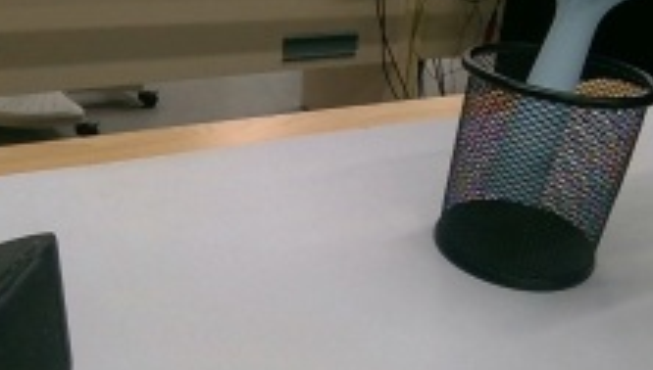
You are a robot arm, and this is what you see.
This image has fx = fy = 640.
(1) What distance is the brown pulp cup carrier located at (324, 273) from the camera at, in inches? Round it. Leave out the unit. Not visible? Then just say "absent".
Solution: absent
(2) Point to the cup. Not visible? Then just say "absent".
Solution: (542, 165)
